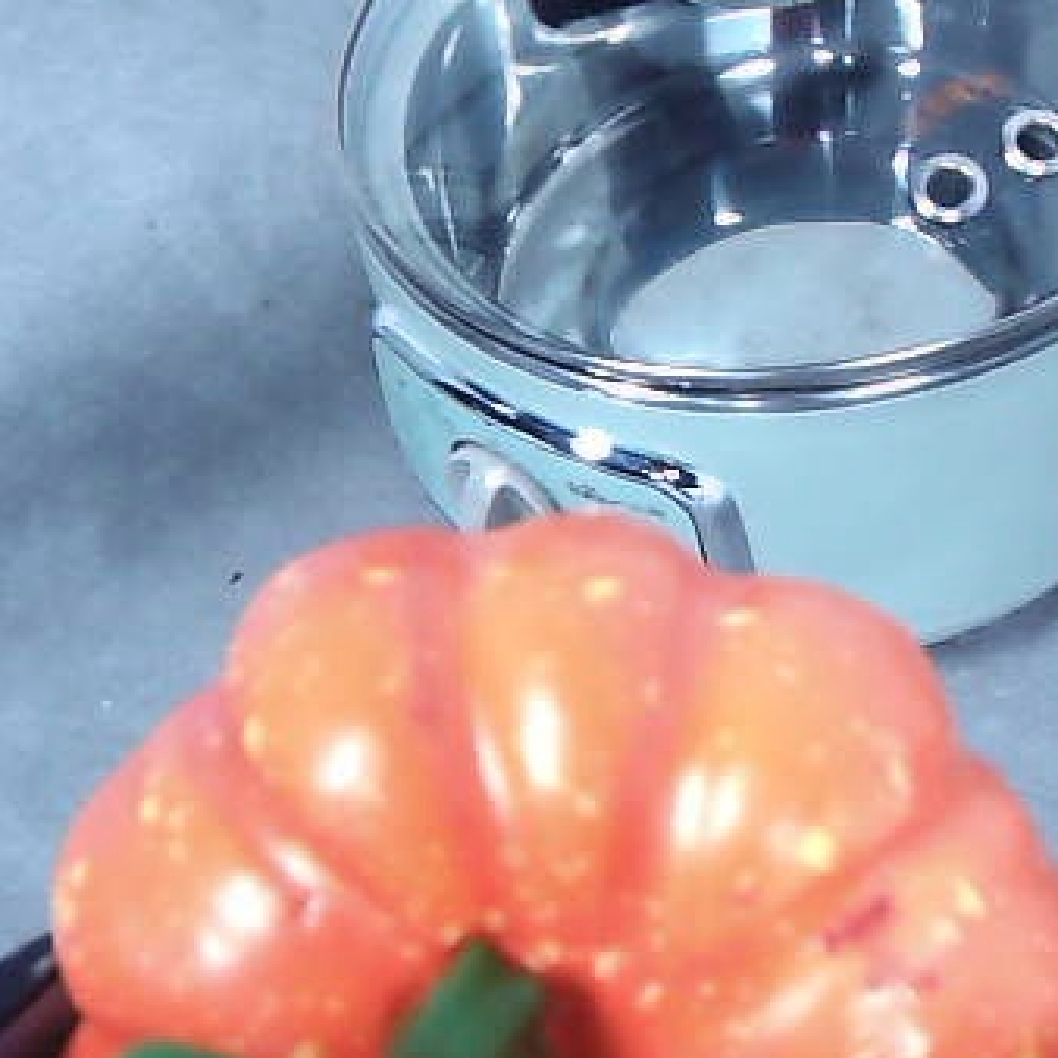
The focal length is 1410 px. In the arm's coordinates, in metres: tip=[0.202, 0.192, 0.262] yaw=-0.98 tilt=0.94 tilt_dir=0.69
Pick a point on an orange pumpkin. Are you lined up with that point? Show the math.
Orange pumpkin: pixel (577, 975)
Going straight down, the gripper lands at: (568, 944)
Gap right in the picture ~ 0.006 m
Gap up in the picture ~ -0.018 m
Picture right, in the arm's axes = (cos(yaw), sin(yaw)) = (cos(-0.98), sin(-0.98)) = (0.557, -0.830)
Picture up, in the arm's axes = (-sin(yaw), cos(yaw)) = (0.830, 0.557)
Move = gap right * picture right + gap up * picture up = 0.006 * (0.557, -0.830) + (-0.018) * (0.830, 0.557) = (-0.012, -0.015) m
Goal = tip + move = (0.202, 0.192) + (-0.012, -0.015) = (0.190, 0.177) m
Distance to move = sqrt((-0.012)**2 + (-0.015)**2) = 0.019 m
Lined up (within 0.02 m)? 0.019 < 0.02, so yes
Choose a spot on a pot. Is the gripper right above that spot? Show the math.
Pot: pixel (859, 395)
Going straight down, the gripper lands at: (568, 944)
Gap right in the picture ~ 0.050 m
Gap up in the picture ~ 0.168 m
Picture right, in the arm's axes = (cos(yaw), sin(yaw)) = (cos(-0.98), sin(-0.98)) = (0.557, -0.830)
Picture up, in the arm's axes = (-sin(yaw), cos(yaw)) = (0.830, 0.557)
Move = gap right * picture right + gap up * picture up = 0.050 * (0.557, -0.830) + 0.168 * (0.830, 0.557) = (0.167, 0.052) m
Goal = tip + move = (0.202, 0.192) + (0.167, 0.052) = (0.369, 0.244) m
Distance to move = sqrt(0.167**2 + 0.052**2) = 0.175 m
Lined up (within 0.02 m)? 0.175 >= 0.02, so no
